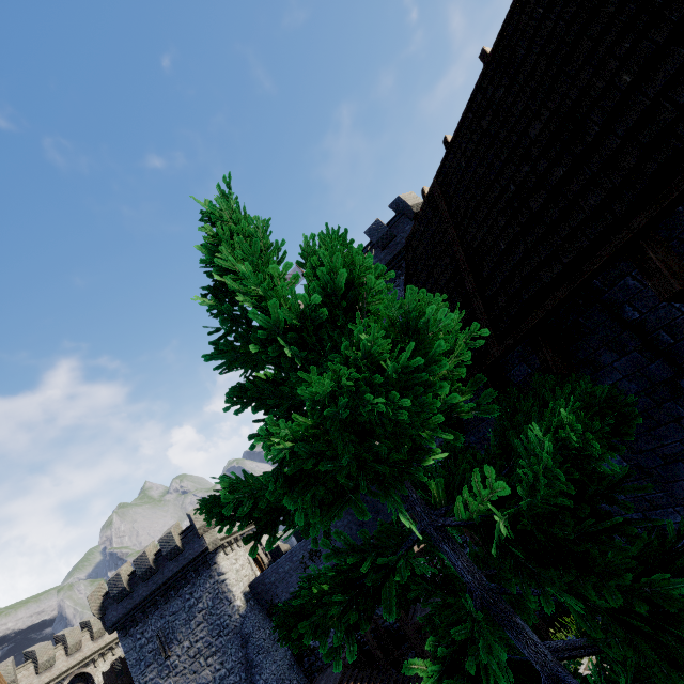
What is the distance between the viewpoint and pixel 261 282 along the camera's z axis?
268 centimetres

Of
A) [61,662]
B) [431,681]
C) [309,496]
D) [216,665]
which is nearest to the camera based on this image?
[309,496]

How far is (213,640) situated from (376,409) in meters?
32.1

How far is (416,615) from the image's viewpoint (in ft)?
66.0

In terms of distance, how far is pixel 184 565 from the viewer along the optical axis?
25.8m

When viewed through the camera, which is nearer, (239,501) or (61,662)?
(239,501)

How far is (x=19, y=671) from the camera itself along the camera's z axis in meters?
27.5

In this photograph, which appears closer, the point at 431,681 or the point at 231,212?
the point at 431,681

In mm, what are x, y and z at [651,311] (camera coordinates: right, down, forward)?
(3032, -298, 3352)

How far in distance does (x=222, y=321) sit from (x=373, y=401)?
6.37ft

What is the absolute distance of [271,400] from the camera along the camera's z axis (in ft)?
11.6

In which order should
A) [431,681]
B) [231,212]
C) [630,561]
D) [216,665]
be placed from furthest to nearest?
[216,665] → [231,212] → [431,681] → [630,561]

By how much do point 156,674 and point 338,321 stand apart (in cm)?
3525

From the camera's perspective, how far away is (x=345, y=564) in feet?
10.0

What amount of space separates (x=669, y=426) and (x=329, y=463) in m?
3.66

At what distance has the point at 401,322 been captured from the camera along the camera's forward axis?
7.42ft

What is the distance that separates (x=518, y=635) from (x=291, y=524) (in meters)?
1.93

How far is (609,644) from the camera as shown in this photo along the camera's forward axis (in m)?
2.76

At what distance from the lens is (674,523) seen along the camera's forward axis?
4000 mm

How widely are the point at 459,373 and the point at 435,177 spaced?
193 inches

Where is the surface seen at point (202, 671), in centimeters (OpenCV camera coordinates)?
(-979, 2315, 2402)

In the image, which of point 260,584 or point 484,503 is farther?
point 260,584

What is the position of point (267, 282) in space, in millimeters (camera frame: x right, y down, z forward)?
(-579, -463, 2668)
